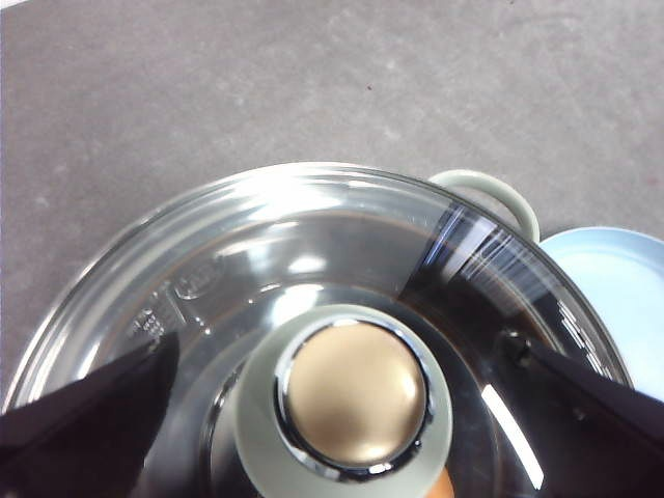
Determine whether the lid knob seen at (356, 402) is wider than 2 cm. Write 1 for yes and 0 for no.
1
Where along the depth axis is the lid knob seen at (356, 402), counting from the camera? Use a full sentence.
The lid knob seen at (356, 402) lies at roughly 13.7 cm from the camera.
